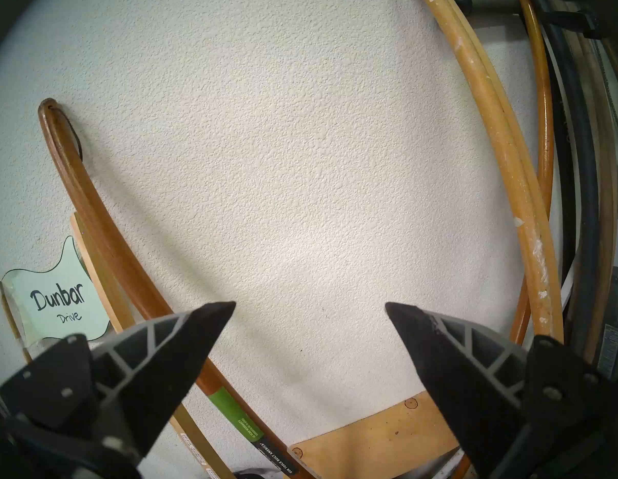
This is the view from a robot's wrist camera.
Seen from the camera, the point at [198, 32] lies at a depth of 25.4 cm.
The 3D distance between the point at [134, 135] and the point at [222, 293] comes to 23.8 cm.
Of the two, the point at [349, 294] and the point at [134, 135], the one nearest the camera is the point at [134, 135].
